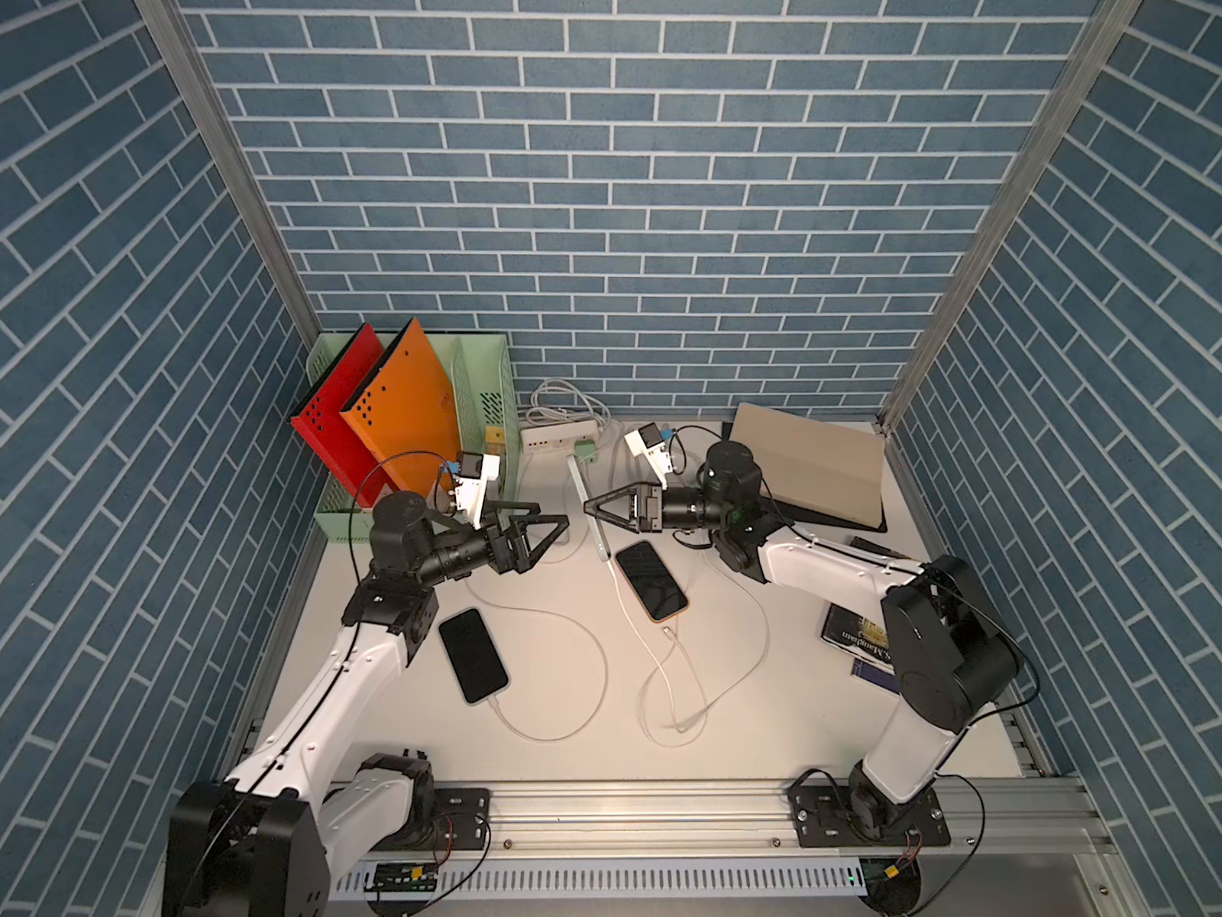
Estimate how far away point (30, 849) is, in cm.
55.5
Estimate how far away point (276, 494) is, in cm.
98.5
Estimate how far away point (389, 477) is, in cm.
91.6
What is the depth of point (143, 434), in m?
0.690
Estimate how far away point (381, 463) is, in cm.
89.0
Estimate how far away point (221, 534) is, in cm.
83.8
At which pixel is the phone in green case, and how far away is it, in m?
(473, 659), 0.871 m
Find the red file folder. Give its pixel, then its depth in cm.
(320, 422), 84.3 cm
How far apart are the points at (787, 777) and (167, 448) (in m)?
0.945
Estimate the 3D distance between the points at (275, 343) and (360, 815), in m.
0.784
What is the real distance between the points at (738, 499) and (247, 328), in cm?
81.3
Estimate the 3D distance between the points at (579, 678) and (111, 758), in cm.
56.8
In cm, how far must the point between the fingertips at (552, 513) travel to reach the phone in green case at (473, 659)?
30.3
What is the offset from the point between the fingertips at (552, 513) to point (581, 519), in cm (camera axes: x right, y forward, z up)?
3.8, -0.2, -0.7
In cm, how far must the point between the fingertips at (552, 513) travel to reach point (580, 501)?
4.0
